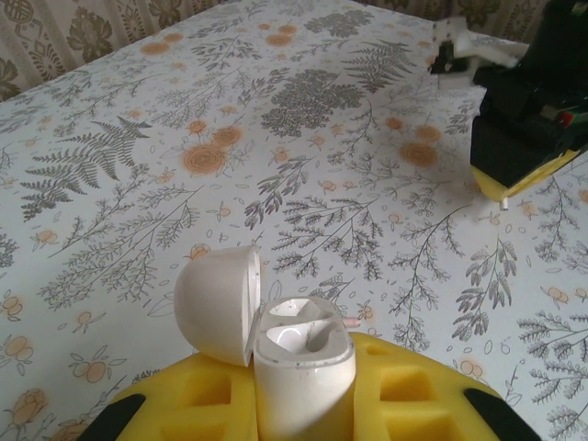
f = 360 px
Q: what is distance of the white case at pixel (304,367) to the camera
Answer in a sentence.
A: The white case at pixel (304,367) sits about 6 centimetres away.
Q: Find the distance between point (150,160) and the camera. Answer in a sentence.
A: I'd estimate 36 centimetres.
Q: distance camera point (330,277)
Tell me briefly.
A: 28 centimetres from the camera.
